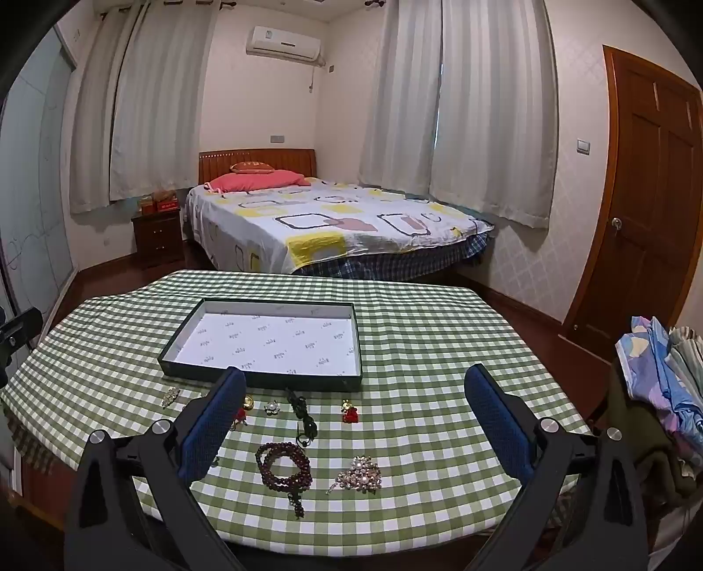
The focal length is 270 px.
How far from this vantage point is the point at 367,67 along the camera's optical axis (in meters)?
1.962

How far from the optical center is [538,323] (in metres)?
1.546

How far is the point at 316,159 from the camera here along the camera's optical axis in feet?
9.548

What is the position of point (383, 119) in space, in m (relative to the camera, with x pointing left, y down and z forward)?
(-0.248, -1.509, 1.971)

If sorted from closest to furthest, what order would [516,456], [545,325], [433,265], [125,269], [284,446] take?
1. [516,456]
2. [284,446]
3. [433,265]
4. [545,325]
5. [125,269]

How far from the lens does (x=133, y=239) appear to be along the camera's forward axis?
1899 millimetres

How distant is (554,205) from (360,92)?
6.817ft

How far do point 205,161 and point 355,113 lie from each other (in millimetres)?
1560

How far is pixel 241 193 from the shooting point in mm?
1861

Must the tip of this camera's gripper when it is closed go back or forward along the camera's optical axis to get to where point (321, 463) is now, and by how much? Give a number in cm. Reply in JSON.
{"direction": "forward", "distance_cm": 14.4}

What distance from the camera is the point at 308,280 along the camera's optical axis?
757 mm

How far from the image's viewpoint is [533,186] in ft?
4.179

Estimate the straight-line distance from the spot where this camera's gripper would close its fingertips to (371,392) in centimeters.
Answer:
28.1

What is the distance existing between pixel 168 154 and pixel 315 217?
1.913m

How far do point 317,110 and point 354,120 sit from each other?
0.719 m

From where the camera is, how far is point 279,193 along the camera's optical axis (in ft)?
6.150

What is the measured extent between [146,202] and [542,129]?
3.018 m

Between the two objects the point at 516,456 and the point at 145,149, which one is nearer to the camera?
the point at 516,456

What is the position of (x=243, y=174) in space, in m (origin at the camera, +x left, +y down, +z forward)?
(1.013, -1.084, 2.122)

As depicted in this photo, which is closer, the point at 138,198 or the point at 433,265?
the point at 433,265

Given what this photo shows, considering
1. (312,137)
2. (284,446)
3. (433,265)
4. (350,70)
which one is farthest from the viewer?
(312,137)

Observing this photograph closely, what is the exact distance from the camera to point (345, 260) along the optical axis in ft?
3.039

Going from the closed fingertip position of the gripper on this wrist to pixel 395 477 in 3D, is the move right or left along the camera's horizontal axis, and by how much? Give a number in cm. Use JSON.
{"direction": "right", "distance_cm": 4.6}

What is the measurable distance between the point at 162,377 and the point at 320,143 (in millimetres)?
3091

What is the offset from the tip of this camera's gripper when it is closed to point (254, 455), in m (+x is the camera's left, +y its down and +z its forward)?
(0.123, 0.159, 0.140)

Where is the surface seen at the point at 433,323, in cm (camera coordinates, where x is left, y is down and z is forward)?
(-17.2, 6.3, 57.1)
